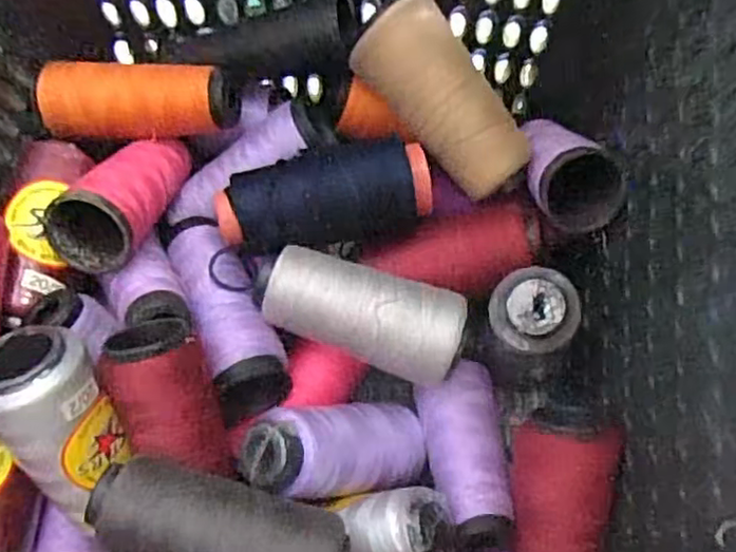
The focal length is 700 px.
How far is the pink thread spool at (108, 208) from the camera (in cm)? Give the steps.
Edges: (63, 261), (181, 142)
Actual size ~ 9.2 cm
Apparent size = sqrt((181 - 63)**2 + (261 - 142)**2) = 168 px
Distance from the camera = focal length * actual size / apparent size = 700 * 9.2 / 168 = 38.3 cm
